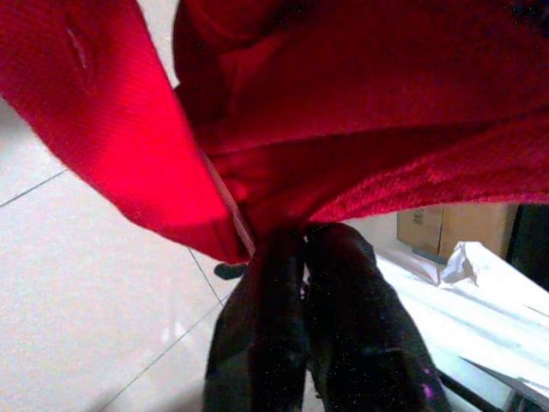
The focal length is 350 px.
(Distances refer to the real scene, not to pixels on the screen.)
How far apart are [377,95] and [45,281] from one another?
2.591 feet

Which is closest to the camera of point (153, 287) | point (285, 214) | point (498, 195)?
point (498, 195)

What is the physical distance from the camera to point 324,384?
0.205 feet

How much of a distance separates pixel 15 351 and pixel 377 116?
856 millimetres

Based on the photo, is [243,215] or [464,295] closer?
[243,215]

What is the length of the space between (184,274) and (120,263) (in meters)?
0.167

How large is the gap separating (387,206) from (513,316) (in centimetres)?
66.0

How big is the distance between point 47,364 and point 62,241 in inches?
10.44

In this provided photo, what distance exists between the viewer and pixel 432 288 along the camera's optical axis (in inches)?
25.32

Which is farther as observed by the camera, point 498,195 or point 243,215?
point 243,215

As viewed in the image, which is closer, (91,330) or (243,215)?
(243,215)

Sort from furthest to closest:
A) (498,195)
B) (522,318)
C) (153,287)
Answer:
1. (153,287)
2. (522,318)
3. (498,195)

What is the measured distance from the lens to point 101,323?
0.770 meters

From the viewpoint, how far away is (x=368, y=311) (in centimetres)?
6.1

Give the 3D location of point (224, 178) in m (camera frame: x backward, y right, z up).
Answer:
(-0.104, -0.015, 0.007)

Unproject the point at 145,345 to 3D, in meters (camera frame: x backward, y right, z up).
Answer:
(-0.860, -0.318, -0.353)

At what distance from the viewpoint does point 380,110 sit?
0.064 metres

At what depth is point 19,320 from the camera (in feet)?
2.185

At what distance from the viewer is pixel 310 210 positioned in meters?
0.087

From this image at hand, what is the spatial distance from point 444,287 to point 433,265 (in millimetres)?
42

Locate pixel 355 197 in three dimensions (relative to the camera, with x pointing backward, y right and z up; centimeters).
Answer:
(-7.7, 1.8, 0.1)

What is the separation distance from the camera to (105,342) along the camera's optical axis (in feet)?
2.579

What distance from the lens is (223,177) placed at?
0.341ft
